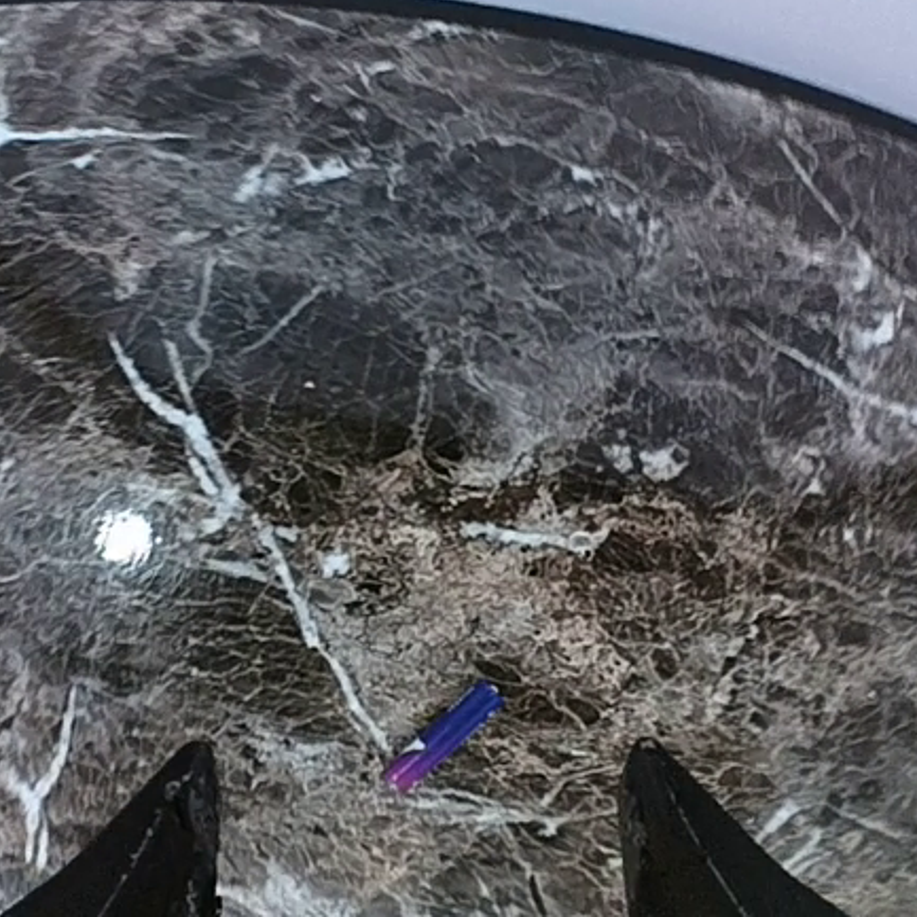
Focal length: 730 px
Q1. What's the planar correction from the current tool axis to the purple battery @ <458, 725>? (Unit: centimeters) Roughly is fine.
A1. It's 1 cm right and 8 cm down.

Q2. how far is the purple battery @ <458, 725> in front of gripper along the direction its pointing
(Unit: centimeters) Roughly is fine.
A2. 8 cm forward.

